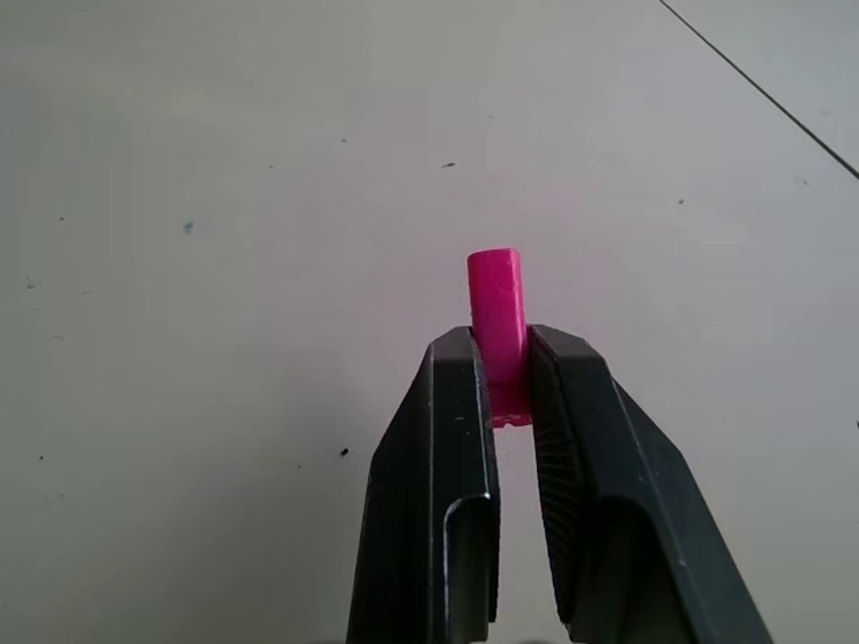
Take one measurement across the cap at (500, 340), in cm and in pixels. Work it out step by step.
Physical size ≈ 3.1 cm
Edge pixels: (493, 250), (507, 422)
Size in pixels = √((507 − 493)² + (422 − 250)²) = 173 px
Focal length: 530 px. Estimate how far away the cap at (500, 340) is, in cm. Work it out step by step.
Distance from the camera = focal length × physical size ÷ size in pixels = 530 × 3.1 ÷ 173 = 9.5 cm
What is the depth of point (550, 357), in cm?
7.9
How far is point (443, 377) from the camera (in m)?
0.07
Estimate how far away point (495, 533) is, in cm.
6.1
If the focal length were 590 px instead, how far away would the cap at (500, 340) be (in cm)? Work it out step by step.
Distance from the camera = focal length × physical size ÷ size in pixels = 590 × 3.1 ÷ 173 = 10.6 cm
